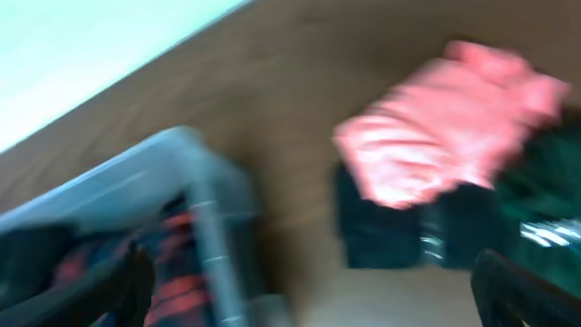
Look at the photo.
Q1. Compared with the green garment at (x=567, y=182), which side is the pink garment at (x=436, y=137) on in the image, left or right?
A1. Left

Q2. Would the gripper's fingertips pass the green garment at (x=567, y=182) on a forward move of 4 inches? True or false?
A2. False

